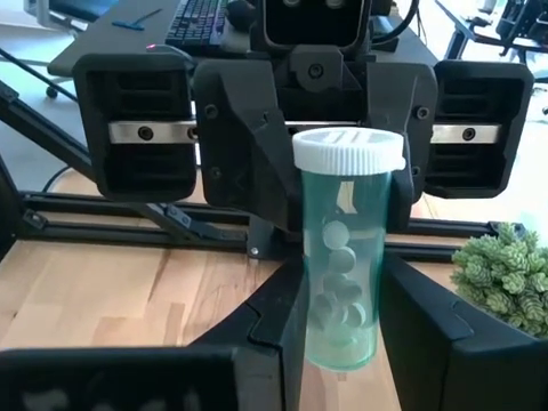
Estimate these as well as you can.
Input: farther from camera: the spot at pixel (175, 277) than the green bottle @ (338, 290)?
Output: Yes
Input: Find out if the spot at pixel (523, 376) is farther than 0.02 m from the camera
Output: Yes
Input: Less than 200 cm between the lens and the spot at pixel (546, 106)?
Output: No
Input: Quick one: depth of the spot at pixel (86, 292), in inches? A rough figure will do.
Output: 18 in
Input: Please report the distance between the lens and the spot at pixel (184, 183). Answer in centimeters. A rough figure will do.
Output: 15 cm
